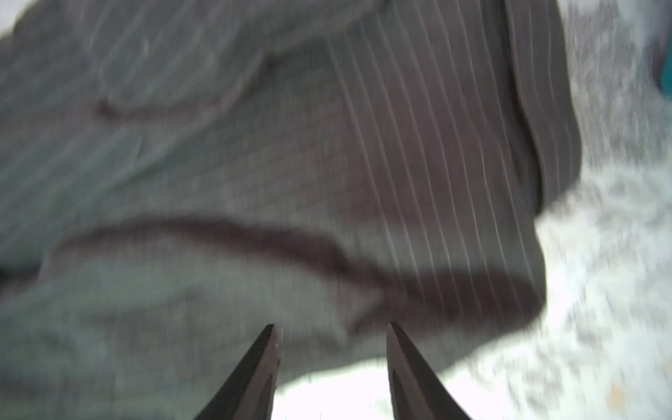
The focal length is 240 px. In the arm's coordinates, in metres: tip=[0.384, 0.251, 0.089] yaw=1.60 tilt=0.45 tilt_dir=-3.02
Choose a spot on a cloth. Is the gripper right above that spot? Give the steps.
Cloth: pixel (291, 163)
Where the gripper would land: (334, 275)
Error right in the picture ~ -0.031 m
Error up in the picture ~ 0.075 m
Picture right, in the arm's axes = (cos(yaw), sin(yaw)) = (cos(1.60), sin(1.60)) = (-0.029, 1.000)
Picture up, in the arm's axes = (-sin(yaw), cos(yaw)) = (-1.000, -0.029)
Move = error right * picture right + error up * picture up = -0.031 * (-0.029, 1.000) + 0.075 * (-1.000, -0.029) = (-0.074, -0.033) m
Target = tip + move = (0.384, 0.251) + (-0.074, -0.033) = (0.310, 0.218) m
Length of the move = sqrt((-0.074)**2 + (-0.033)**2) = 0.081 m
Lined up (within 0.02 m)? 0.081 >= 0.02, so no
